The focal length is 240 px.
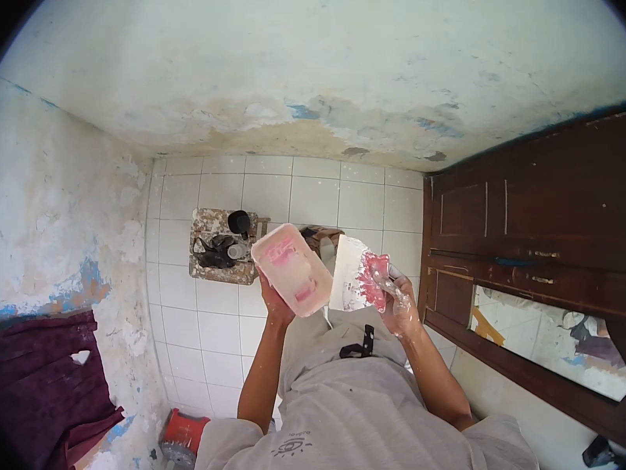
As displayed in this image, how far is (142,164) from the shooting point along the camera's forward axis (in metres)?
1.266

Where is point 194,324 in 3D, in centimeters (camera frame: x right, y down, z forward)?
(-81.7, 60.1, 142.3)

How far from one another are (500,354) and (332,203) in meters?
1.273

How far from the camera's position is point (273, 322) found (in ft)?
1.641

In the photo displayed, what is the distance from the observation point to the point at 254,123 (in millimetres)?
974

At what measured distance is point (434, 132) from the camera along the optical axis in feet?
2.932

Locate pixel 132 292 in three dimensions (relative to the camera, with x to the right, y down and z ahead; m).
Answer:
(-1.182, 0.354, 1.210)

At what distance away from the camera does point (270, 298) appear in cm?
50.3

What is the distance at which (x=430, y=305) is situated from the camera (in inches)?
54.93

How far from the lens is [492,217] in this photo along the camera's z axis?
0.875m

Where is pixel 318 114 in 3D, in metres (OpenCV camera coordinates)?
(0.016, -0.483, 0.880)

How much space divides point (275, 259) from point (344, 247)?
0.200m

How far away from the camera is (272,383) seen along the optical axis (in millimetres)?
436

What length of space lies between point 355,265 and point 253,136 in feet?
3.227

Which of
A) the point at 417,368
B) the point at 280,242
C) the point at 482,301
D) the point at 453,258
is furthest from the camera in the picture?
the point at 482,301

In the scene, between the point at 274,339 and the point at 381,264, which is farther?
the point at 274,339

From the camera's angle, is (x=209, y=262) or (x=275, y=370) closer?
(x=275, y=370)

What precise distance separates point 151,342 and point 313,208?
1.560m

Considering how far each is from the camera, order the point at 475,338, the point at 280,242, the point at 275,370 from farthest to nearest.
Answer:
the point at 475,338, the point at 280,242, the point at 275,370

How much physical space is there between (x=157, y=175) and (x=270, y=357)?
1.532 meters

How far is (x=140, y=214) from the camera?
4.390ft

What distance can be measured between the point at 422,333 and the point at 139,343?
1730 mm
